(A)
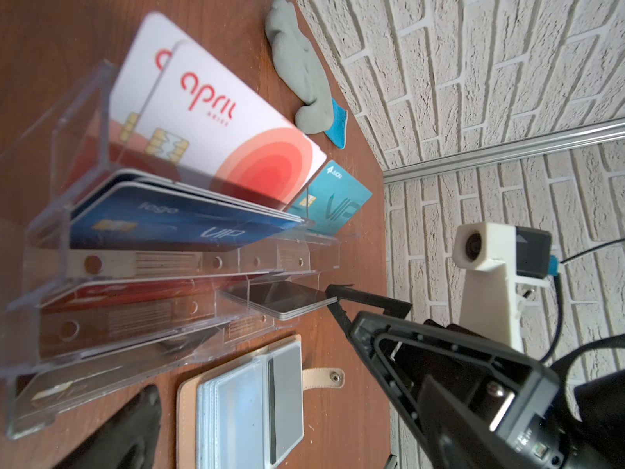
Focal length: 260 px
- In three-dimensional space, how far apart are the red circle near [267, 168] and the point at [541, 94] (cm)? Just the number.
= 70.9
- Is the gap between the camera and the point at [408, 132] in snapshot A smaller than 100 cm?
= yes
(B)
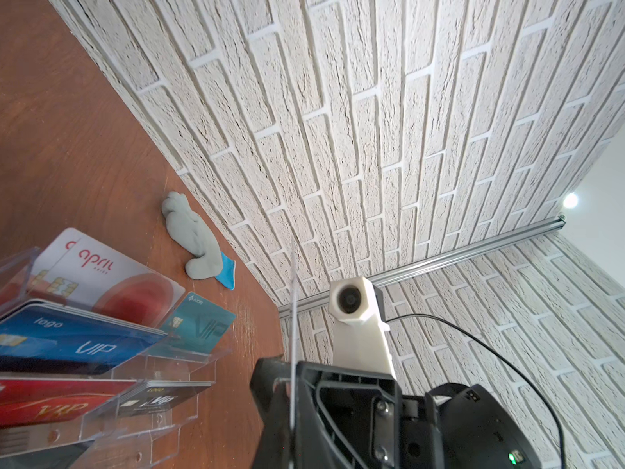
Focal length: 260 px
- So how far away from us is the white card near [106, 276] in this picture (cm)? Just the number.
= 14.2
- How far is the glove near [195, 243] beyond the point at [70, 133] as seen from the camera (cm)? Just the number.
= 16.5
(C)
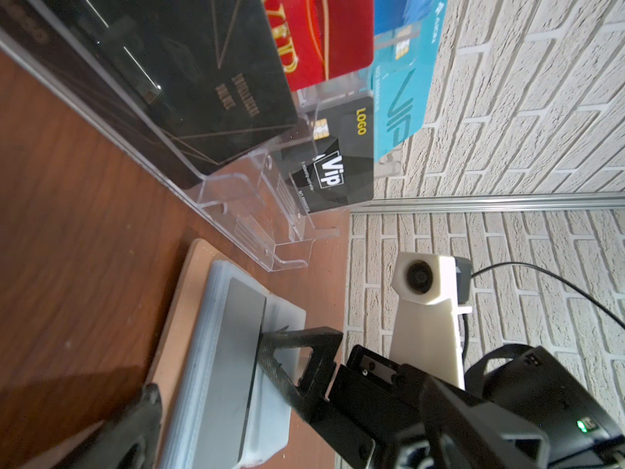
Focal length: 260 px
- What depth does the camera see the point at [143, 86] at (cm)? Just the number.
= 7.1
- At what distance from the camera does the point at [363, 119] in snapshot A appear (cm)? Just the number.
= 64.2
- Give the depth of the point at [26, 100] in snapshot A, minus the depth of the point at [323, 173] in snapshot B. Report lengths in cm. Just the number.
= -47.2
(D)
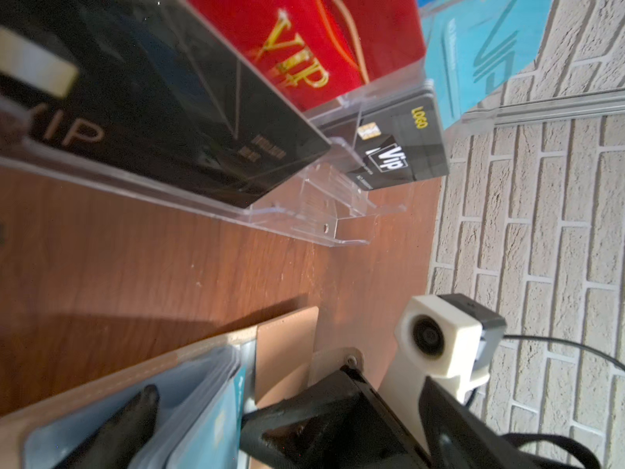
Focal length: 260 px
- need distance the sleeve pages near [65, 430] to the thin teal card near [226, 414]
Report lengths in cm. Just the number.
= 5.5
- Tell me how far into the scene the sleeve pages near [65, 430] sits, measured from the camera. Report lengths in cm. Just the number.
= 7.1
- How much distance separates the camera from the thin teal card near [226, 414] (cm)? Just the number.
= 10.7
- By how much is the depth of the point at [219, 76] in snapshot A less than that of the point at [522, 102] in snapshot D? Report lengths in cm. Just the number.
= 60.9
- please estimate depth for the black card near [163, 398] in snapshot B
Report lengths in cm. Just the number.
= 20.7
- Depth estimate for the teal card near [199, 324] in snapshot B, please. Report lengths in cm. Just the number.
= 23.1
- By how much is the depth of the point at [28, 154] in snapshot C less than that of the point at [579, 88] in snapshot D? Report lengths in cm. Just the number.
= 56.2
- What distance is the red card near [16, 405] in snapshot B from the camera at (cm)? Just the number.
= 11.9
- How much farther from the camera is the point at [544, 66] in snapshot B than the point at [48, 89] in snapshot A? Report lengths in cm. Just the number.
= 40.4
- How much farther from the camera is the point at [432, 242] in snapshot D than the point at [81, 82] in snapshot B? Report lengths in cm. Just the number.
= 43.8
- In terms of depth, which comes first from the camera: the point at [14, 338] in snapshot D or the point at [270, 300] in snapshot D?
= point at [14, 338] in snapshot D
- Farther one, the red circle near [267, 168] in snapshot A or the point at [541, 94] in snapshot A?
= point at [541, 94] in snapshot A
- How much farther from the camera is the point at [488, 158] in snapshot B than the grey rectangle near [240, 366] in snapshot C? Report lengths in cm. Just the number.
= 52.5
